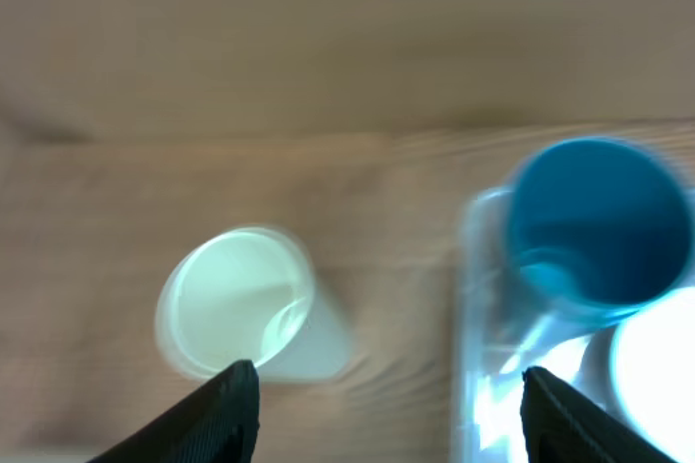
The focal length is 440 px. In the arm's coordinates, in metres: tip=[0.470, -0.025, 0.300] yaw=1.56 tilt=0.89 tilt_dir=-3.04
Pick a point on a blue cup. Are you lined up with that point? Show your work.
Blue cup: at (600, 228)
Where the gripper would land, going straight down: (440, 415)
Gap right in the picture ≈ 0.106 m
Gap up in the picture ≈ 0.099 m
Picture right, in the arm's axes = (cos(yaw), sin(yaw)) = (cos(1.56), sin(1.56)) = (0.011, 1.000)
Picture up, in the arm's axes = (-sin(yaw), cos(yaw)) = (-1.000, 0.011)
Move = gap right × picture right + gap up × picture up = 0.106 × (0.011, 1.000) + 0.099 × (-1.000, 0.011) = (-0.098, 0.107) m
Goal = tip + move = (0.470, -0.025) + (-0.098, 0.107) = (0.372, 0.082) m
Distance to move = √((-0.098)² + 0.107²) = 0.145 m
Lined up (within 0.02 m)? 0.145 ≥ 0.02, so no
